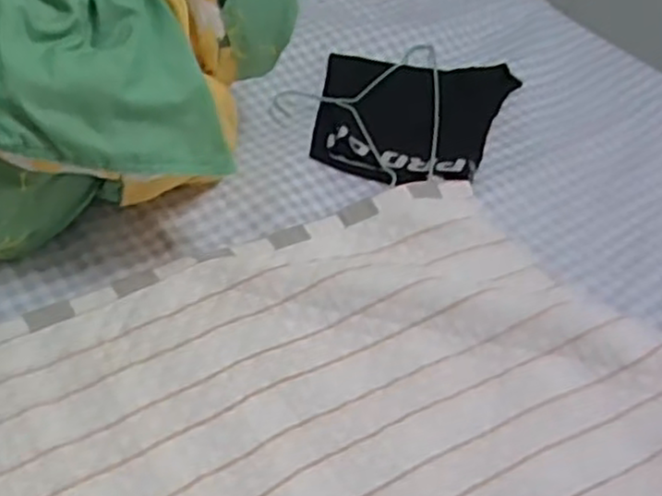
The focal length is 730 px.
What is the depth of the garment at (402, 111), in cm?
95.4
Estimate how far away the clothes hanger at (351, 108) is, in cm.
96.4
